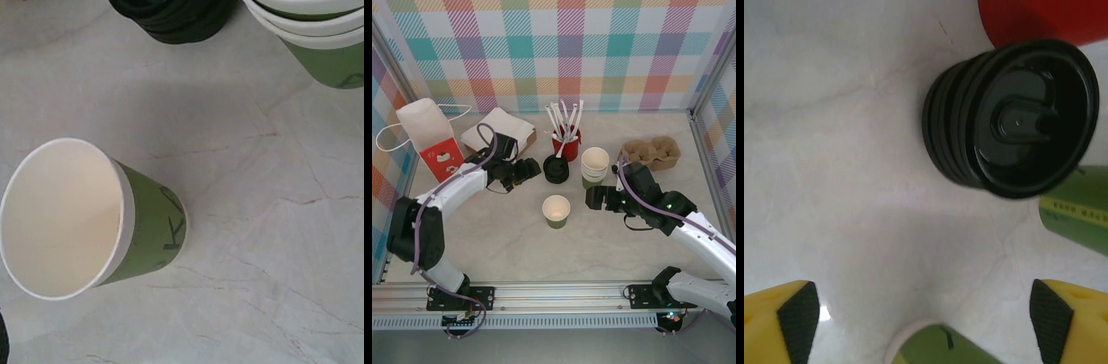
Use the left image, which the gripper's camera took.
How far is it from the fingertips to the cup @ (83, 220)? [mm] Digits only.
207
